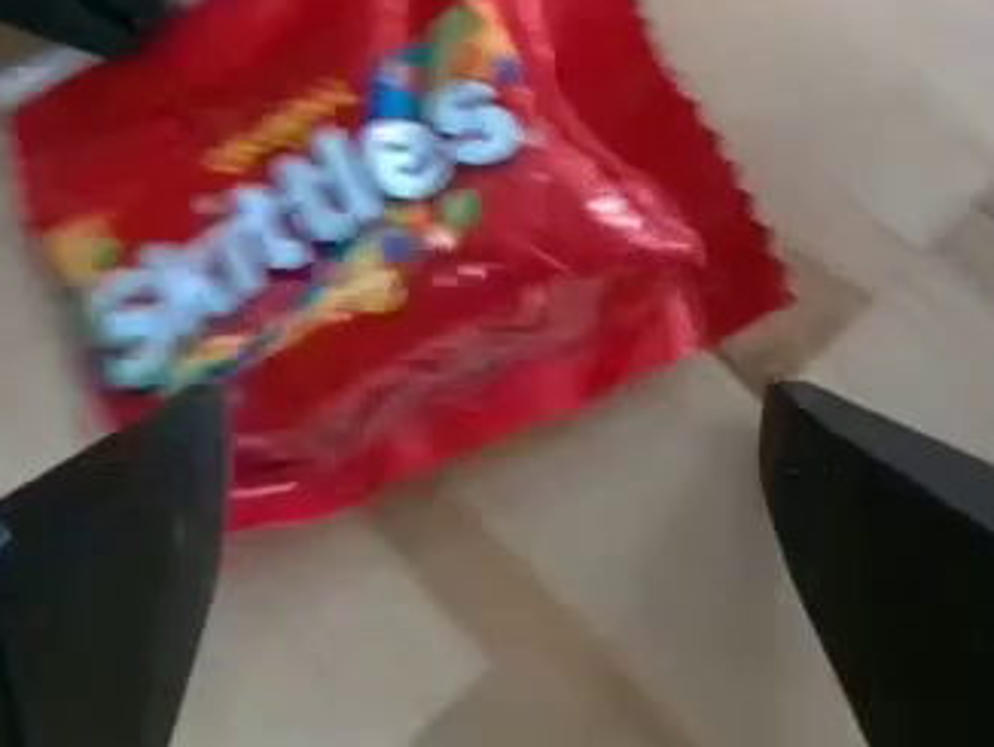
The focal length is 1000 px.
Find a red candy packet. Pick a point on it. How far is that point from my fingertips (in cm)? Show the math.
Where the fingertips would meet: pixel (524, 437), depth ≈ 10.9 cm
Red candy packet: pixel (388, 208), depth ≈ 12.4 cm
Forward = object depth - fingertip depth = 12.4 - 10.9 = 1.5 cm
Right of the fingertips ≈ -1.5 cm
Down from the fingertips ≈ -2.6 cm
Distance = sqrt(forward^2 + right^2 + down^2) = sqrt(1.5^2 + (-1.5)^2 + (-2.6)^2) = 3.4 cm
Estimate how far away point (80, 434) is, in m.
0.133
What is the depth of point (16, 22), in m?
0.131
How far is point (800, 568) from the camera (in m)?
0.101
